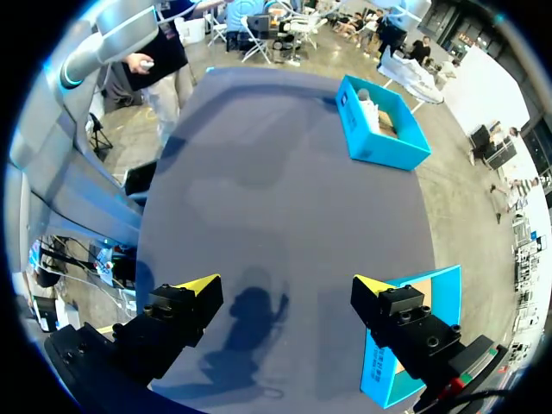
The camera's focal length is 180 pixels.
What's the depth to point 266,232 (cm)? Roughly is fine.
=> About 45 centimetres
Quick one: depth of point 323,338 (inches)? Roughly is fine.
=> About 15 inches
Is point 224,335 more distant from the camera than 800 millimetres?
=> No
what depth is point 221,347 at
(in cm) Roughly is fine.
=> About 33 centimetres
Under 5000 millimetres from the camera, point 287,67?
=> Yes
